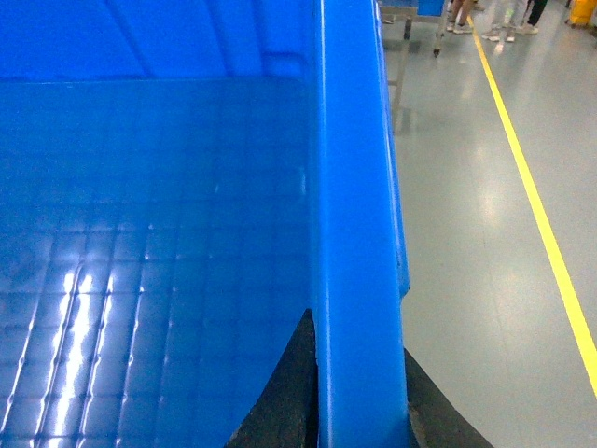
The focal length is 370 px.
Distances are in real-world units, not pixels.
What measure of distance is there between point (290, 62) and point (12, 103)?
0.216 m

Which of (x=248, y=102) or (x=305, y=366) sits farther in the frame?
(x=248, y=102)

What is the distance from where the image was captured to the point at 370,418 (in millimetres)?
66

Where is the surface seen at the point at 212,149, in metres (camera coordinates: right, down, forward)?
(-0.068, -0.059, 0.268)

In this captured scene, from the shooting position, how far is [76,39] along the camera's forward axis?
27.6 centimetres

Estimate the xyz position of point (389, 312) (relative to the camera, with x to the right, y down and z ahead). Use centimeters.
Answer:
(1.6, 1.6, 7.2)

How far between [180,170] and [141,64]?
93 mm

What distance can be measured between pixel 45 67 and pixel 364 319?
1.100ft

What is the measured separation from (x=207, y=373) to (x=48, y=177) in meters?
0.182

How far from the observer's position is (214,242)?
0.806 feet

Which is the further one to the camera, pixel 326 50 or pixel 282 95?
pixel 282 95

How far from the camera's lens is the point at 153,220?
253mm

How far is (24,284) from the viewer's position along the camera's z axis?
0.824 feet

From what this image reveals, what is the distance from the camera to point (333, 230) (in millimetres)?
76

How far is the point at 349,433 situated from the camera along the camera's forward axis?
0.066 metres

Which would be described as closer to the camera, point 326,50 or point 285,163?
point 326,50

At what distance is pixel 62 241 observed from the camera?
0.827 ft

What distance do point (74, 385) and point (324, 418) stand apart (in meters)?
0.222

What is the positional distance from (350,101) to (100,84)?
277 mm

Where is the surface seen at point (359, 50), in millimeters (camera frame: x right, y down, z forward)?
(13, -45, 92)

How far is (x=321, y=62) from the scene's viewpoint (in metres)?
0.091
